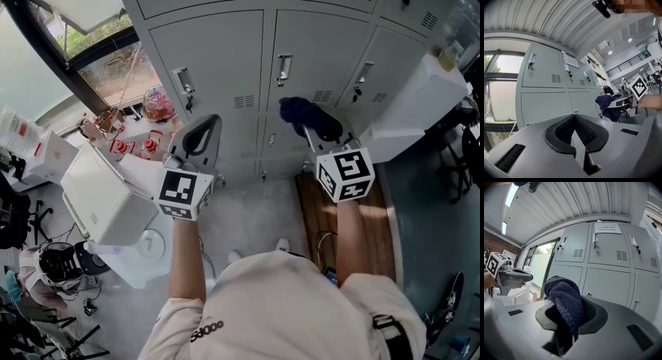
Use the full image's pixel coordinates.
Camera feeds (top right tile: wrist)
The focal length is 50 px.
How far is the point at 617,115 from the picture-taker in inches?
7.22

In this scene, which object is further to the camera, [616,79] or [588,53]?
[616,79]

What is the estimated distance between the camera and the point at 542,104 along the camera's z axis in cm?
24.8

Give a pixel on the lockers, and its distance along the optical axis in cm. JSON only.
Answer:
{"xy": [548, 85], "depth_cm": 30.4}

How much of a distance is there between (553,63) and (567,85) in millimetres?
219

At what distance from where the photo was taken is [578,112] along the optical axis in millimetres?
376

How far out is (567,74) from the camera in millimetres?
454

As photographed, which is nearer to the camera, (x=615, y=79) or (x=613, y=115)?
(x=613, y=115)

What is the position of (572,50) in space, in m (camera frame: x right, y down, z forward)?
(-0.017, -1.238, 1.485)

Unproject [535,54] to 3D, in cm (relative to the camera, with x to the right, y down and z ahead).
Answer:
(-28.1, -26.0, 30.8)

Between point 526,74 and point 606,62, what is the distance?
22.803 ft

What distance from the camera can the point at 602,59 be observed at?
488.2cm

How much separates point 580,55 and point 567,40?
23.87 inches

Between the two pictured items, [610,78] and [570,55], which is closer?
[570,55]

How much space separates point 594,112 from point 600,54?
5.986 m

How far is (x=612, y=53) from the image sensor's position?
4.100 m

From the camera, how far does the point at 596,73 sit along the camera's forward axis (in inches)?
136.97

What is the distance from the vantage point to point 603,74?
198.77 inches
